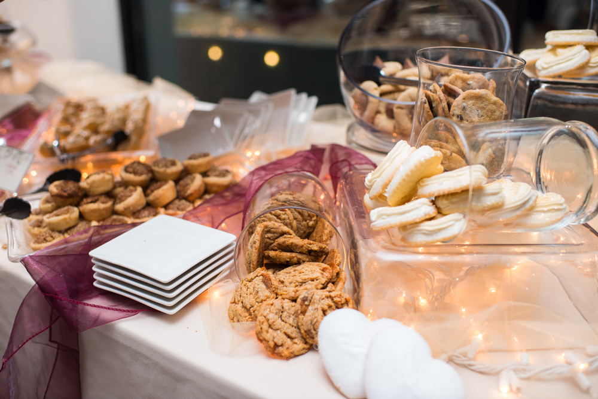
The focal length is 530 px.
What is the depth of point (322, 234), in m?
0.626
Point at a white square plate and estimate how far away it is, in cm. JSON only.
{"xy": [163, 247], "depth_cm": 61.8}
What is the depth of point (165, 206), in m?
0.806
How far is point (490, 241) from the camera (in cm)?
55.0
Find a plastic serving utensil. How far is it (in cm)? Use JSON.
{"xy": [90, 150], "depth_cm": 95.1}
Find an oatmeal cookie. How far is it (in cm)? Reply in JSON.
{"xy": [280, 329], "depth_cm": 53.7}
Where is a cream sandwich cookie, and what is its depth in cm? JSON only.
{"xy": [452, 181], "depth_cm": 51.0}
